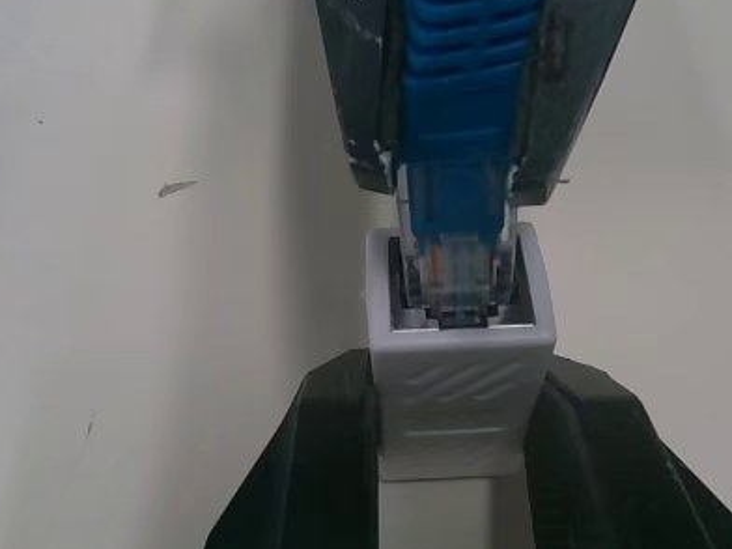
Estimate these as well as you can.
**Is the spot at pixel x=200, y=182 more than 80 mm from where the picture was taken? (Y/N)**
Y

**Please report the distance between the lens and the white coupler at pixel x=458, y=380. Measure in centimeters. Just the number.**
8.2

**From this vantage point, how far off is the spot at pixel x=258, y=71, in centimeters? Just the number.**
15.1

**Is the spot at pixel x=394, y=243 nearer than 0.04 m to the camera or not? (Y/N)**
N

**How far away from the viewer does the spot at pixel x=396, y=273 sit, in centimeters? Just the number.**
8.4

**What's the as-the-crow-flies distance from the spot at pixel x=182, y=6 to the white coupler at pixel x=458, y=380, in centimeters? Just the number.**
11.8

